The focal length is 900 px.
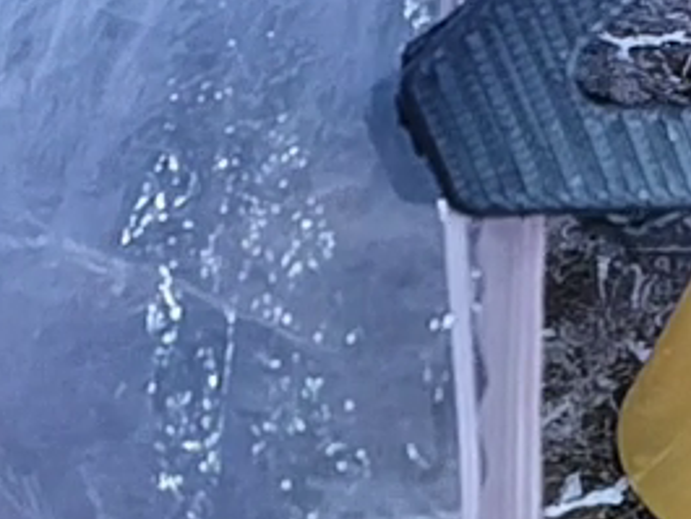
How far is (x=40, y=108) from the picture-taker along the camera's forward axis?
1.227 ft

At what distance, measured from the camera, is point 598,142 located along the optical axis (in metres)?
0.076

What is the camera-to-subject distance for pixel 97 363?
33.1cm

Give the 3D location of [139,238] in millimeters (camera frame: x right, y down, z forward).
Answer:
(-82, -9, 352)

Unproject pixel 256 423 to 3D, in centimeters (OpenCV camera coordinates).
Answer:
(-3.3, 5.9, 32.4)

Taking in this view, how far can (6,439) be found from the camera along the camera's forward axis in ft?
1.029

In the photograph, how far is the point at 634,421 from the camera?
313mm

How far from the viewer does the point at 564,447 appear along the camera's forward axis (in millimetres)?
337

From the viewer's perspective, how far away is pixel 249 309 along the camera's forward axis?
34.1 centimetres

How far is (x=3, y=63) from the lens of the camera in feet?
1.258

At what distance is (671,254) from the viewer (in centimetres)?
40.1

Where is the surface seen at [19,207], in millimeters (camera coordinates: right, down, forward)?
(-136, -23, 357)
